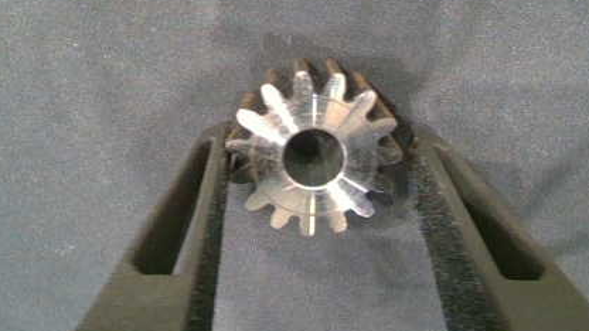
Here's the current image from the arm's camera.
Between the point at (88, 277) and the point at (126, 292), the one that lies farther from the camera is the point at (88, 277).
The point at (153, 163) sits 0.135 meters from the camera.
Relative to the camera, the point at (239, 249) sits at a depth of 0.147 meters.
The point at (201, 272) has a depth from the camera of 0.079 meters.
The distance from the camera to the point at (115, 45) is 0.123 meters.
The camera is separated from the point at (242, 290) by 0.153 meters.
